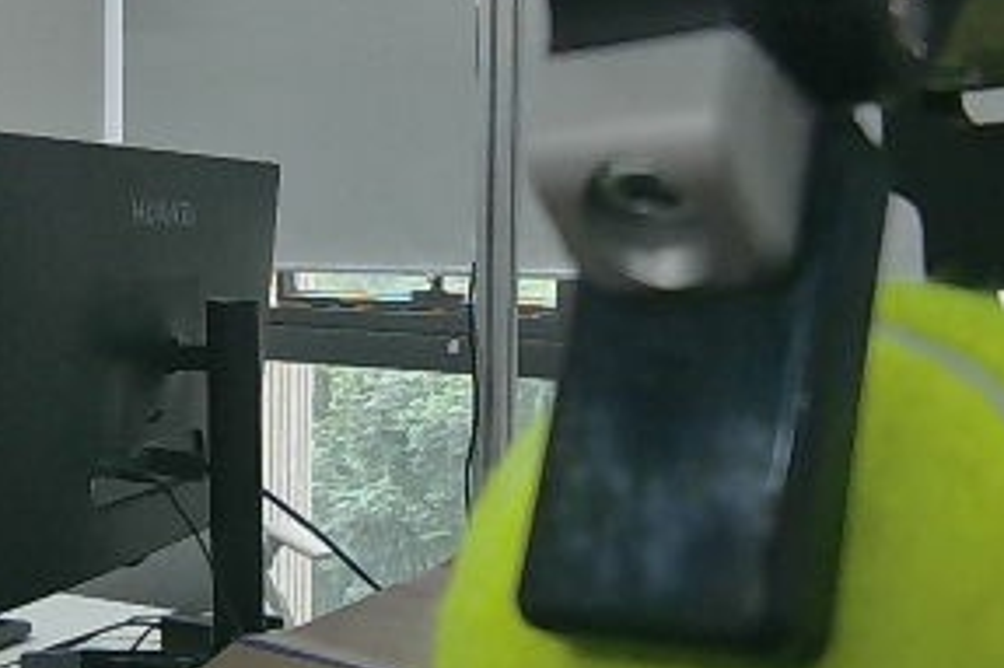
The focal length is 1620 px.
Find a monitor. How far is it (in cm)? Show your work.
Position in the image: (99, 267)
Opposite edges: (89, 578), (106, 144)
Apparent span = sqrt((106 - 89)^2 + (578 - 144)^2) = 434 px
Physical span ≈ 30.8 cm
Depth = focal length * physical span / apparent span = 1620 * 30.8 / 434 = 115.0 cm
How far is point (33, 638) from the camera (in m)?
1.45
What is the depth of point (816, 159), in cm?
11.9
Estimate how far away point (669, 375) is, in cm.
12.3
